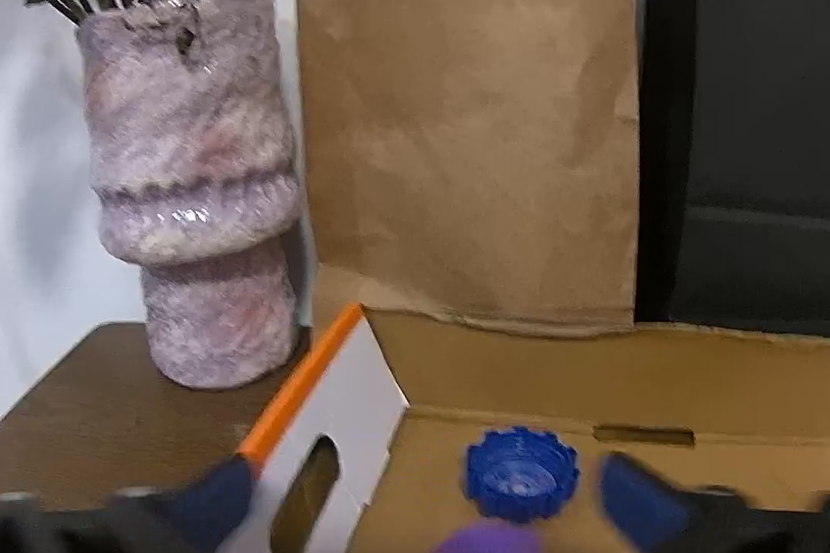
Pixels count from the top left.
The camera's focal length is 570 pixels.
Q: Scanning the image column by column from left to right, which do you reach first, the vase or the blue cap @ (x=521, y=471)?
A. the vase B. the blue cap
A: A
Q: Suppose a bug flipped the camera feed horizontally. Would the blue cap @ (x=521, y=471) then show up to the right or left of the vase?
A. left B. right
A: A
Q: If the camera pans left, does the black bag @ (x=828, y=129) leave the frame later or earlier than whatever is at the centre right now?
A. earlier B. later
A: A
